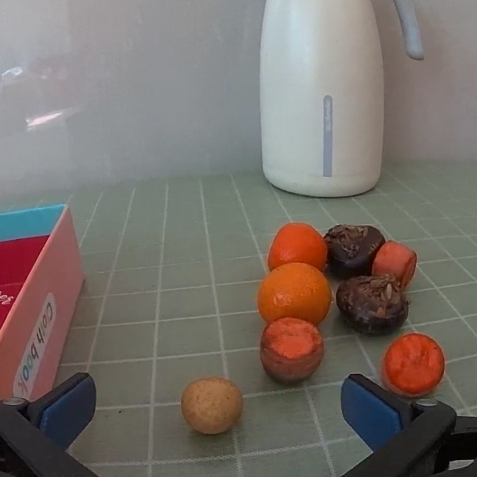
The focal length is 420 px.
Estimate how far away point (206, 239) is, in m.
0.338
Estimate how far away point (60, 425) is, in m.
0.107
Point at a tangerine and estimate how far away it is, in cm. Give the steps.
Pixel: (296, 289)
Opposite edges: (258, 292), (331, 294)
Size in the image = √((331 − 258)² + (294 − 292)²) = 73 px
Actual size ≈ 3.8 cm
Depth = focal length × actual size / size in the image = 420 × 3.8 / 73 = 21.9 cm
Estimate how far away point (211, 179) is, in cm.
46.3
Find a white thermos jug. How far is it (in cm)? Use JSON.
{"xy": [320, 44], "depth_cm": 32.5}
